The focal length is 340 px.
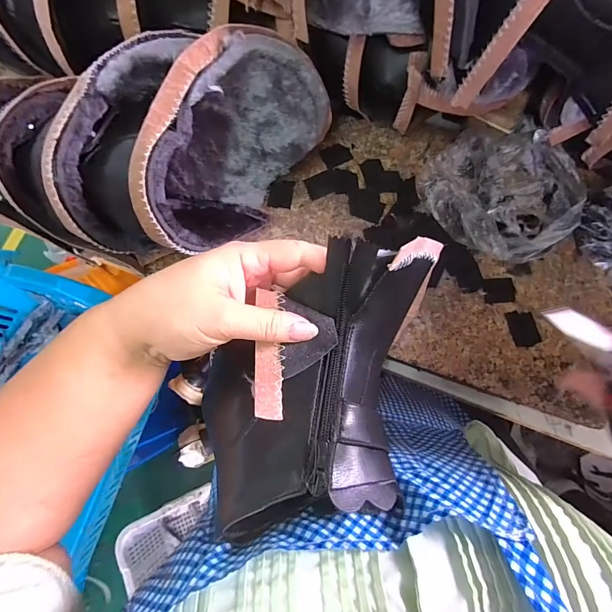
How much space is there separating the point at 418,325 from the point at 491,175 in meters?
0.19

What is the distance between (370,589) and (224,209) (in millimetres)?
337

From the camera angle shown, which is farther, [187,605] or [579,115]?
[579,115]

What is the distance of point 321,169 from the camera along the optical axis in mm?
422

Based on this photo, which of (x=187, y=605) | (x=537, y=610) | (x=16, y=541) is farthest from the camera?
(x=16, y=541)

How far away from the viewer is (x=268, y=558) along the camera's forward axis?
7.24 inches

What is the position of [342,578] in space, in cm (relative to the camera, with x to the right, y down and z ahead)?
(1.8, 13.6, 17.4)

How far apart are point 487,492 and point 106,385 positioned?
240 millimetres

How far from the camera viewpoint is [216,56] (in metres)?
0.26

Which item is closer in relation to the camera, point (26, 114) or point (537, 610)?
point (537, 610)

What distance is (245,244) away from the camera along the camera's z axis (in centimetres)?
20.7

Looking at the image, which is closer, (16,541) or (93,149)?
(16,541)

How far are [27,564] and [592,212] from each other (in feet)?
1.89

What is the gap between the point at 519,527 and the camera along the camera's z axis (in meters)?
0.19

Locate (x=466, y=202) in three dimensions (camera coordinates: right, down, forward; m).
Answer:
(0.178, -0.115, 0.372)

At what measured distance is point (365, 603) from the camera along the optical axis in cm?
16.5

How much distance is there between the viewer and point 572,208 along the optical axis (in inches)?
14.61

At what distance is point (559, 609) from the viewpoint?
0.516ft

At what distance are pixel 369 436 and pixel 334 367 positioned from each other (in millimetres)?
47

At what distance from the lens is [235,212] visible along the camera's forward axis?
1.215 feet

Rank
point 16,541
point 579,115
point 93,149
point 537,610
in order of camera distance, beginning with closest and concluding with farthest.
point 537,610 → point 16,541 → point 93,149 → point 579,115

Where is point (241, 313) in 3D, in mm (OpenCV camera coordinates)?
(-36, 4, 192)

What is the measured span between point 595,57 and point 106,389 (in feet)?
1.46
